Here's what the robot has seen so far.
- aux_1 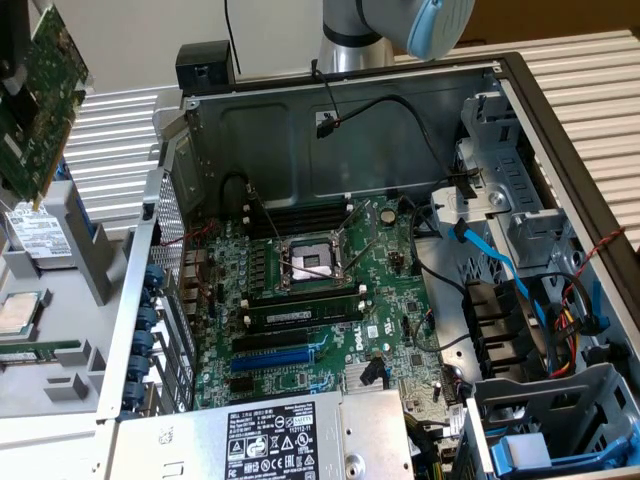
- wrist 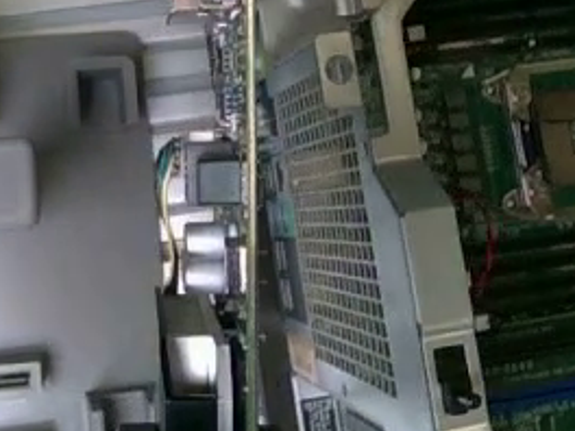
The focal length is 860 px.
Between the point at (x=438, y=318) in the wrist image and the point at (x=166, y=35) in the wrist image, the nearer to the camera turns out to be the point at (x=438, y=318) in the wrist image.
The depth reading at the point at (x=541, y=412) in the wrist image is 0.440m.
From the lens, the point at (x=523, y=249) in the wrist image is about 0.437m away.
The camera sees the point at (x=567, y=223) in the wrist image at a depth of 0.445m.
